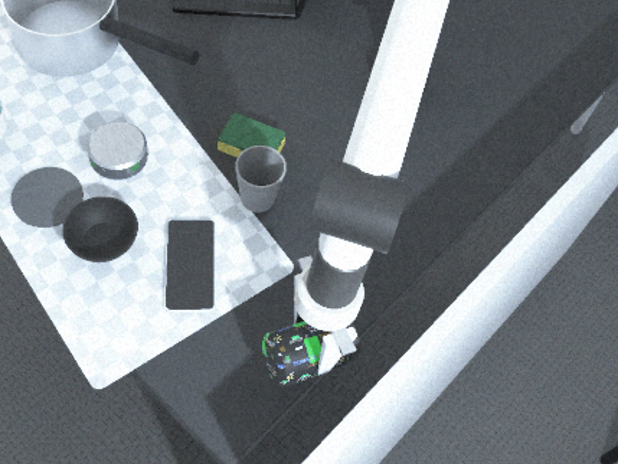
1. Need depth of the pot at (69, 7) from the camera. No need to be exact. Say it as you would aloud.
One hundred thirty-three centimetres
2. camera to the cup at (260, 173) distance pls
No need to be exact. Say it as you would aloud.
One hundred eighteen centimetres
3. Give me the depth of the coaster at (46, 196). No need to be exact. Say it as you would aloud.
One hundred fifteen centimetres
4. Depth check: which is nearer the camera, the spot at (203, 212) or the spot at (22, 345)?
The spot at (203, 212)
